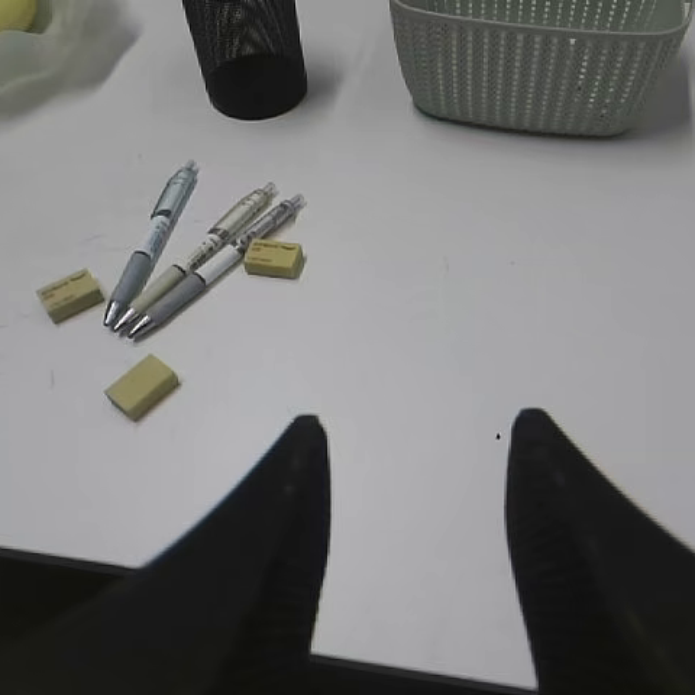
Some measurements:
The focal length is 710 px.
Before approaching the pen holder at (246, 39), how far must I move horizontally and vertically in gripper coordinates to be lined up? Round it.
It's 11 centimetres left and 5 centimetres up.
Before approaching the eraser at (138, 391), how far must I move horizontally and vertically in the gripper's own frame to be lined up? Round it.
Go 14 centimetres left and 11 centimetres down.
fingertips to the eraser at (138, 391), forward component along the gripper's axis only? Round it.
I'd say 23 centimetres.
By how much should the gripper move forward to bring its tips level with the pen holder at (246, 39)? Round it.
I'd say 42 centimetres.
